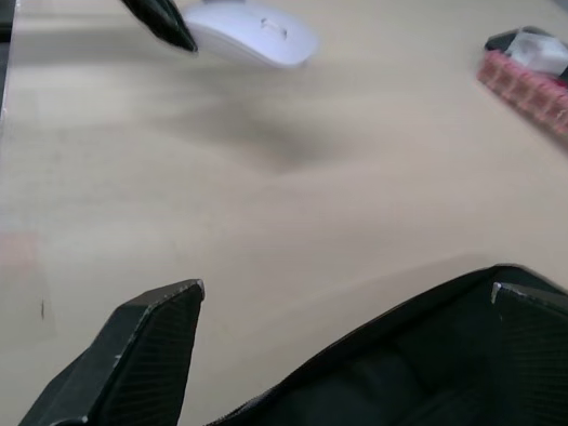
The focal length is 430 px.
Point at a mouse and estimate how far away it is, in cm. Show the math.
Location: (248, 31)
Edges: (184, 18), (317, 47)
Apparent span = √((317 − 184)² + (47 − 18)²) = 136 px
True span ≈ 8.8 cm
Depth = focal length × true span / apparent span = 430 × 8.8 / 136 = 27.8 cm
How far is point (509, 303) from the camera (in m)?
0.094
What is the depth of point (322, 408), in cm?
19.4
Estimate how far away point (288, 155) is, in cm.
34.1
